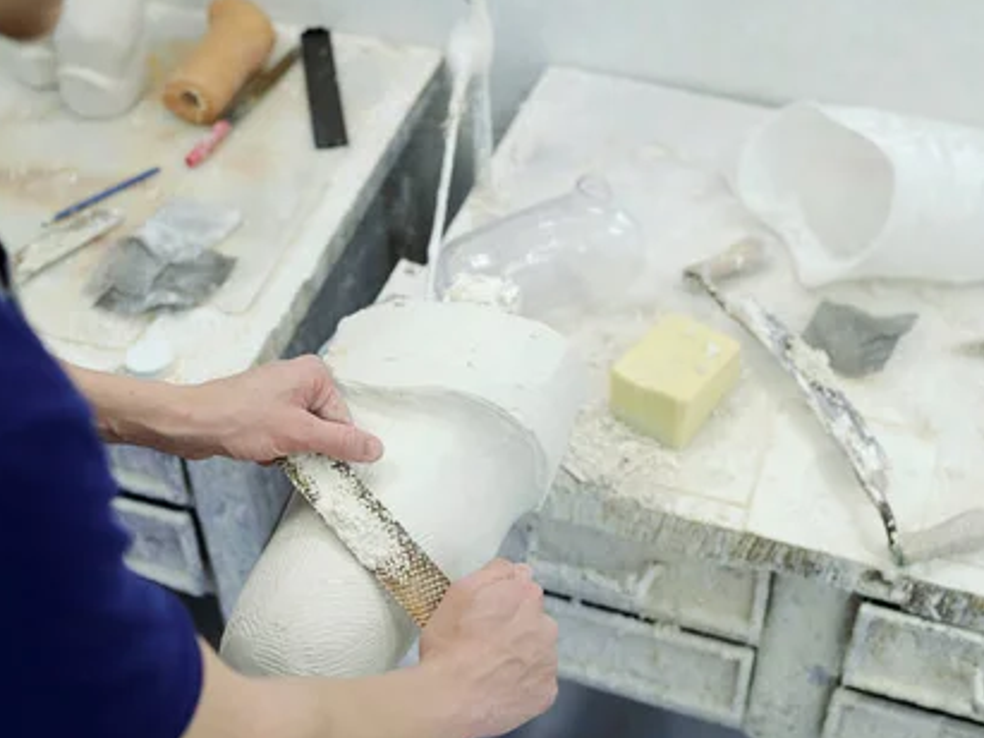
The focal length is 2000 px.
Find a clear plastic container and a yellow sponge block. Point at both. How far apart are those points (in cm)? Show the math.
Clear plastic container: pixel (547, 257), depth ≈ 188.9 cm
Yellow sponge block: pixel (673, 379), depth ≈ 171.4 cm
Gap across the image ≈ 15.9 cm
Depth gap = 188.9 - 171.4 = 17.5 cm
Total distance = √(gap across the image² + depth gap²) = √(15.9² + 17.5²) = 23.6 cm
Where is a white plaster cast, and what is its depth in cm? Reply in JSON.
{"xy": [429, 475], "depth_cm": 154.0}
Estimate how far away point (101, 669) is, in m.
1.176
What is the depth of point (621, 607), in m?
1.840
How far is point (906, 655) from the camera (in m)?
1.744
